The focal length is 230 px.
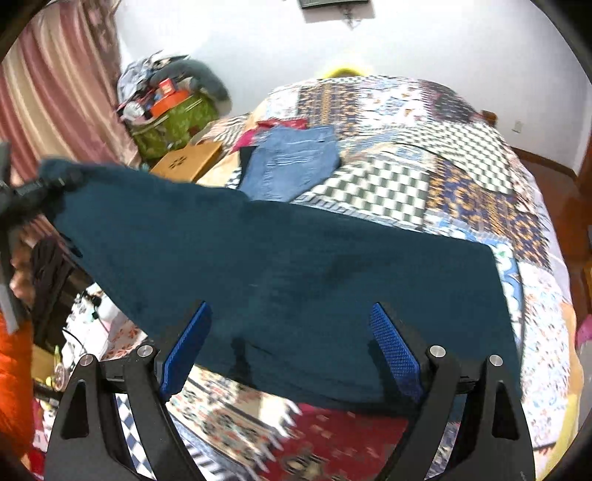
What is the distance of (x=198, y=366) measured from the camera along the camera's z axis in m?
0.164

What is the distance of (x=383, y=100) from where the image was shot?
53.0 cm

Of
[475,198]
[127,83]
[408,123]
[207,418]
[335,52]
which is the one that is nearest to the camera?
[207,418]

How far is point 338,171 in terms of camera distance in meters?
0.337

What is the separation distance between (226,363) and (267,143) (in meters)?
0.475

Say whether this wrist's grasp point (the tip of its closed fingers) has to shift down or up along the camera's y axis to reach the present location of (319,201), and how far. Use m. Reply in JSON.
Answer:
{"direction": "up", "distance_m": 0.099}

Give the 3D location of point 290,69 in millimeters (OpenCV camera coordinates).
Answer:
(1, -1128, 1150)

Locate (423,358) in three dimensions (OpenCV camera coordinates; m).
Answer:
(0.048, 0.041, 0.066)

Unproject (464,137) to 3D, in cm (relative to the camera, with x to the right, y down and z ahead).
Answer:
(39.3, -24.7, 36.2)

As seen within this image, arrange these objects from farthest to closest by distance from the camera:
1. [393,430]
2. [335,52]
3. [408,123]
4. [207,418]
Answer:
1. [335,52]
2. [408,123]
3. [207,418]
4. [393,430]

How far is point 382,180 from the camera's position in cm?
31.2

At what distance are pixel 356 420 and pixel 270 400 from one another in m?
0.063

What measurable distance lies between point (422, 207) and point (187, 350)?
0.330 metres

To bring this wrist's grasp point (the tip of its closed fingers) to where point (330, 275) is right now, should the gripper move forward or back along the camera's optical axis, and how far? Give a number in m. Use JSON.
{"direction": "forward", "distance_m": 0.055}

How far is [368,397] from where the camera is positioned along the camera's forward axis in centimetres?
12.2

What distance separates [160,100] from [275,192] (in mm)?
1320

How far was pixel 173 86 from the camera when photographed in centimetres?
108.9

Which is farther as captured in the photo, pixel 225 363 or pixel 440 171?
pixel 440 171

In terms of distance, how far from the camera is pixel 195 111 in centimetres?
128.5

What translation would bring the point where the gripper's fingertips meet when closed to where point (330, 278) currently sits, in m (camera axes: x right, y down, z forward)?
(0.031, -0.010, 0.054)

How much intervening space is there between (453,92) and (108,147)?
1959 mm

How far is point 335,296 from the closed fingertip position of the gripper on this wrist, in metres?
0.057

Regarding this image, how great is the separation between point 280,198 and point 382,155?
0.185m

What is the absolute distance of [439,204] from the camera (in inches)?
11.23

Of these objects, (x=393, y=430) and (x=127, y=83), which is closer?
(x=393, y=430)

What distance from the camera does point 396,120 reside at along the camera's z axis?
0.476 meters

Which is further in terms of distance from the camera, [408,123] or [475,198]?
[408,123]
